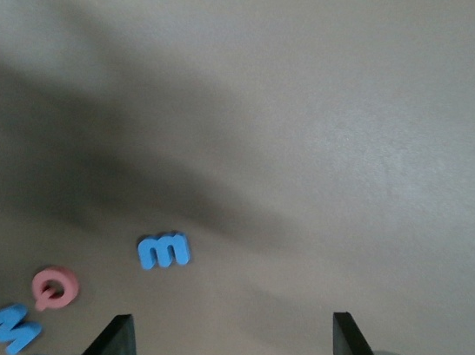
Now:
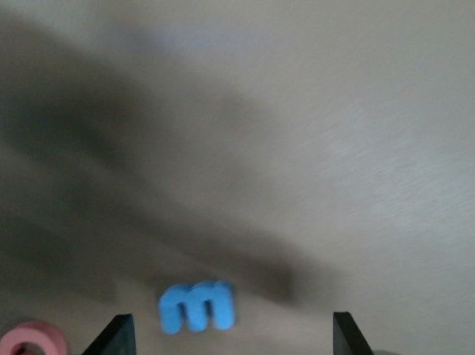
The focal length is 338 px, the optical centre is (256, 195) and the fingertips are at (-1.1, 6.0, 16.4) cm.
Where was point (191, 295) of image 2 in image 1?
[159, 242]
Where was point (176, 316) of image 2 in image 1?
[150, 257]
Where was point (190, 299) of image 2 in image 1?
[158, 245]
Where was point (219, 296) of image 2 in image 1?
[178, 242]
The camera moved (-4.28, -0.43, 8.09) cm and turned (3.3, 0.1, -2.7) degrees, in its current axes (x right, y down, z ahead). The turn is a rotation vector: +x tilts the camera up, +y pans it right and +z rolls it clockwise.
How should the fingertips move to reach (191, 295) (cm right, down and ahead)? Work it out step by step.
In image 1: (159, 242)
Lens distortion: small
Without the rotation = (159, 242) rotated by (-3.3, -0.1, 2.7) degrees = (155, 257)
Disparity in y = 257 − 295 = -38 px
Pixels from centre = 257 − 195 = 62 px
Depth = (focal length × move down − pixels from centre × move ahead) / disparity = (338 × (-0.43) − 62 × 8.09) / (-38) = (-145.34 − 501.58) / (-38) = -646.92 / (-38) = 17.0 cm
Right of the camera = (x − centre x) × depth / focal length = (191 − 256) × 17.0 / 338 = -3.3 cm
Down from the camera = (y − centre y) × depth / focal length = (295 − 195) × 17.0 / 338 = 5.0 cm
Offset = (right, down, depth) − fingertips = (-3.3, 5.0, 17.0) − (-1.1, 6.0, 16.4) = (-2.2, -1.0, 0.6) cm
Would closing now pinch that exact spot? maybe
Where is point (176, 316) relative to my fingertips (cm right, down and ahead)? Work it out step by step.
In image 1: (150, 257)
Lens distortion: small
Without the rotation = (150, 257) rotated by (-3.3, -0.1, 2.7) degrees = (145, 272)
Disparity in y = 272 − 316 = -44 px
Pixels from centre = 272 − 195 = 77 px
Depth = (focal length × move down − pixels from centre × move ahead) / disparity = (338 × (-0.43) − 77 × 8.09) / (-44) = (-145.34 − 622.93) / (-44) = -768.27 / (-44) = 17.5 cm
Right of the camera = (x − centre x) × depth / focal length = (176 − 256) × 17.5 / 338 = -4.1 cm
Down from the camera = (y − centre y) × depth / focal length = (316 − 195) × 17.5 / 338 = 6.3 cm
Offset = (right, down, depth) − fingertips = (-4.1, 6.3, 17.5) − (-1.1, 6.0, 16.4) = (-3.0, 0.3, 1.1) cm
Would closing now pinch that exact spot? maybe
